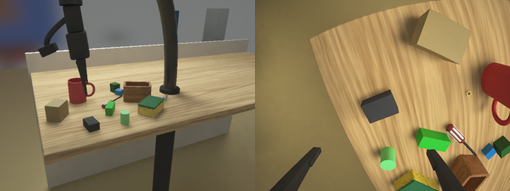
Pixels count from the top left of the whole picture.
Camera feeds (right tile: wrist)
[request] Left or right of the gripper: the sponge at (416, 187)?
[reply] Right.
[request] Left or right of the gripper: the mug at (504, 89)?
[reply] Right.
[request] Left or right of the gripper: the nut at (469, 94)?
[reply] Right.
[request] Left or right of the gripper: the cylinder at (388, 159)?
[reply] Right.
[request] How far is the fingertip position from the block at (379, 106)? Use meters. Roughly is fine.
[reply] 0.10 m.
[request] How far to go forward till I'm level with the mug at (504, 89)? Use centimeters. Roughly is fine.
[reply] 6 cm.
